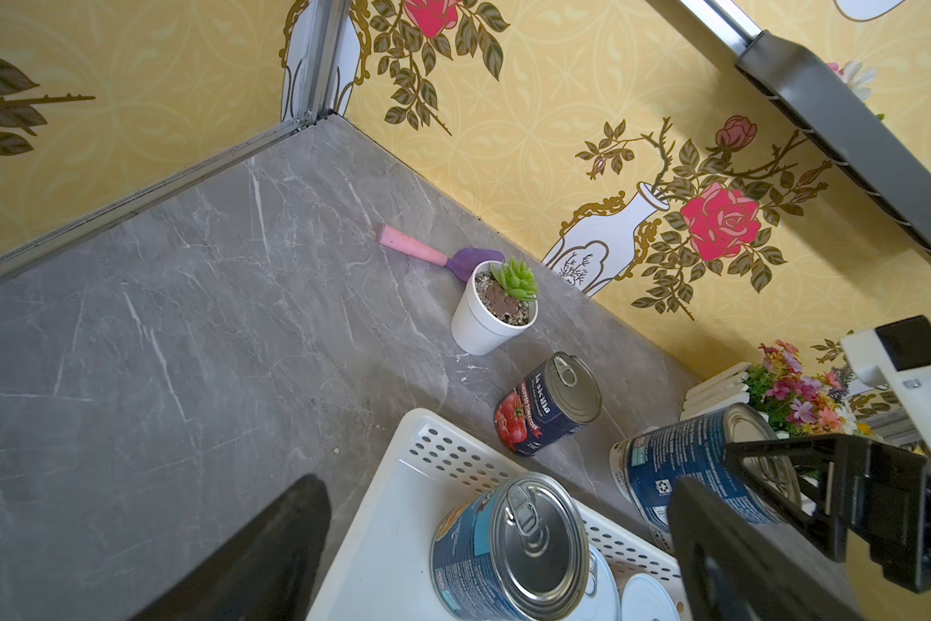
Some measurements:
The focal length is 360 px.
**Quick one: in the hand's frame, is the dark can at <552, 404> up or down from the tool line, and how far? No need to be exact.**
Go 16 centimetres down.

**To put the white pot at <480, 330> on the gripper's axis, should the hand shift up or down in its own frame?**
Move the gripper down.

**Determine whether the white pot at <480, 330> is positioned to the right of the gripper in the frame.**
No.

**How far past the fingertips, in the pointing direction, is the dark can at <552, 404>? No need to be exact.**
~20 centimetres.

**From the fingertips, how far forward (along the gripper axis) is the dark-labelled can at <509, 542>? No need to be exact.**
~9 centimetres.

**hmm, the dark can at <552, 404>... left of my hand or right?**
Right.

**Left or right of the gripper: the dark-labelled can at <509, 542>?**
Right.

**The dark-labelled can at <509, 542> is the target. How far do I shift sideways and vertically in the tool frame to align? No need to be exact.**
Right 1 centimetre, down 17 centimetres.

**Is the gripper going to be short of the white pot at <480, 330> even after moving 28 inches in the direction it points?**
No.

